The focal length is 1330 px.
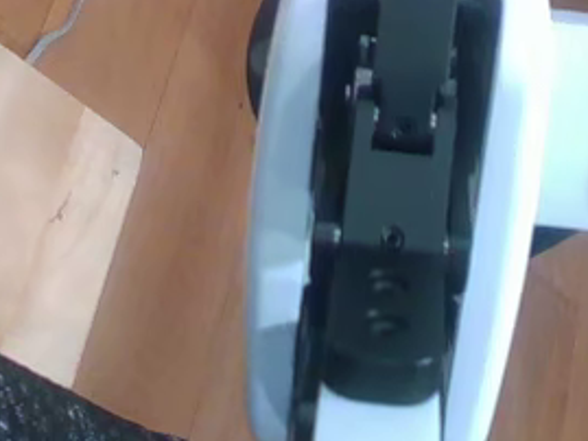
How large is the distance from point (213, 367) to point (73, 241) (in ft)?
3.753

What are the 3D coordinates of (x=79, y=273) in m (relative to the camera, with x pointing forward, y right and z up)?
(0.719, -0.115, -0.029)

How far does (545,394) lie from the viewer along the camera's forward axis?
7.334 feet

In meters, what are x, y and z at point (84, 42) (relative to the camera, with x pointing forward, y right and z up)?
(1.840, -0.284, 0.241)

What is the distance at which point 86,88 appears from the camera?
1822 millimetres

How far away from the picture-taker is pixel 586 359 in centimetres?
234.9

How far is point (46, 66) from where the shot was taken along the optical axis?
5.860 feet

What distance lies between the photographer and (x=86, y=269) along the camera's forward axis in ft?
2.367

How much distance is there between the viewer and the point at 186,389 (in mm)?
1806

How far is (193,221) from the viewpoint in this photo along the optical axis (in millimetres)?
1894

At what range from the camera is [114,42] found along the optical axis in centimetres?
187.9

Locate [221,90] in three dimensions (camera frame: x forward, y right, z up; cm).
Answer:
(200.3, -10.7, 19.3)

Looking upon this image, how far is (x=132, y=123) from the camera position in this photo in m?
1.863
